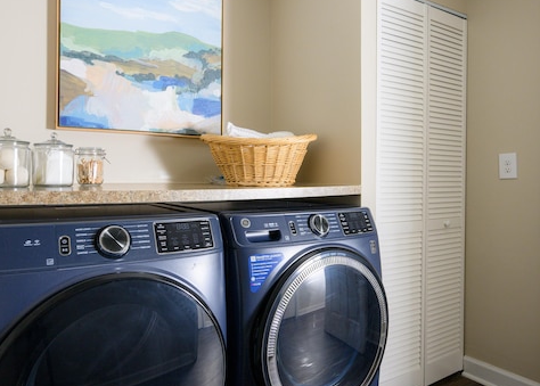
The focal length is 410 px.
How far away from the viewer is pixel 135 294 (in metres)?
1.11

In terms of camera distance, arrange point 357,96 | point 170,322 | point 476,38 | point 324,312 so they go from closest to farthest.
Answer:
point 170,322
point 324,312
point 357,96
point 476,38

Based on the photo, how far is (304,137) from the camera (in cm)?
168

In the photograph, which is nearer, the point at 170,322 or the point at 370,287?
the point at 170,322

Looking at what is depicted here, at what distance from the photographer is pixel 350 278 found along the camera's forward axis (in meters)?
1.46

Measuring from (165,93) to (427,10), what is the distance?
4.49 ft

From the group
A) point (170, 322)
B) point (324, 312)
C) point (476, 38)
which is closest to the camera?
point (170, 322)

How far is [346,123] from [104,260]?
1.18 metres

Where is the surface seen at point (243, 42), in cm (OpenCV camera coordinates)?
(-14, -83, 225)

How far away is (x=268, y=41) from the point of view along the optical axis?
2344mm

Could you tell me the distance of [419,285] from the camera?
203 cm

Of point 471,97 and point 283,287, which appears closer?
point 283,287

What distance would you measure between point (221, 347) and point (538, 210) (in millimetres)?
1628

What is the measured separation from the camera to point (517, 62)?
196 centimetres

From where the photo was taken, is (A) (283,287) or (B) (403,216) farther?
(B) (403,216)

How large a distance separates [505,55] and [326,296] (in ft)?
5.21

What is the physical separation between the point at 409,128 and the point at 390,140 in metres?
0.15

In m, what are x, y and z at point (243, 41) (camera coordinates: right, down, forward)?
(-0.14, -0.83, 2.25)

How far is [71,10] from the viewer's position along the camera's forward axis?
70.8 inches

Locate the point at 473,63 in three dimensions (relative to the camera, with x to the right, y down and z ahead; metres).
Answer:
(1.12, -0.71, 2.16)

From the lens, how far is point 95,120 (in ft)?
6.11

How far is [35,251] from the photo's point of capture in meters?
1.04
